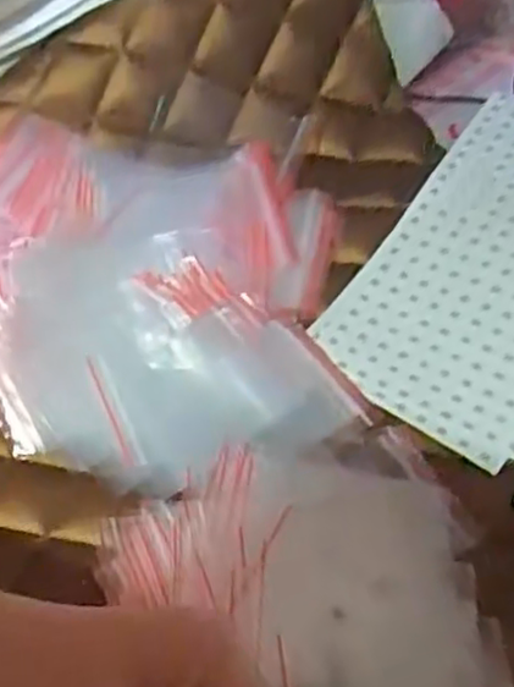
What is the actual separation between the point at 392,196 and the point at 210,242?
0.117 meters

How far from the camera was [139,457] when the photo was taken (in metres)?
0.398

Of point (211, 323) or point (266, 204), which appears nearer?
point (211, 323)

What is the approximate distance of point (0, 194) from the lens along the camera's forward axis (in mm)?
472

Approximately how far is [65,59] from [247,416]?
26.6 cm

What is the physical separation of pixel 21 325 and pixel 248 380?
12.7cm

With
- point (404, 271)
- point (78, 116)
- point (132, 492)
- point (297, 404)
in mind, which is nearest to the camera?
point (132, 492)

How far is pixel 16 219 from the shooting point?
18.05 inches

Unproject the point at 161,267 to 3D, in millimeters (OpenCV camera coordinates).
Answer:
(-55, -41, 458)

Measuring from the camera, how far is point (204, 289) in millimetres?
457

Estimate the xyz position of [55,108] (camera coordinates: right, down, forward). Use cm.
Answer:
(-12.9, -14.4, 52.0)

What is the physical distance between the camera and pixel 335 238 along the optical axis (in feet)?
1.617

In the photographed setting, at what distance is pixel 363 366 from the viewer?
1.448ft

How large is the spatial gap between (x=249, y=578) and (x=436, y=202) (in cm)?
26.6

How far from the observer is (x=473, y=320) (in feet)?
1.503

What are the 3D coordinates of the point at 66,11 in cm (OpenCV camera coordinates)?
(-12.2, -20.3, 53.2)

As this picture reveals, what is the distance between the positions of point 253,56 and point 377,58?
0.277 ft

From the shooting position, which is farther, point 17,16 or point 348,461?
point 17,16

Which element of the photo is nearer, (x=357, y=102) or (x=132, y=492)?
(x=132, y=492)

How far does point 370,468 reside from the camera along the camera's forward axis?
39.7 centimetres

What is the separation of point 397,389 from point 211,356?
0.101m

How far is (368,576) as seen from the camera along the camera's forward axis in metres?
0.356

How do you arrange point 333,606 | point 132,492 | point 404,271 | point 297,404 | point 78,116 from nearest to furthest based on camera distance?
point 333,606 < point 132,492 < point 297,404 < point 404,271 < point 78,116
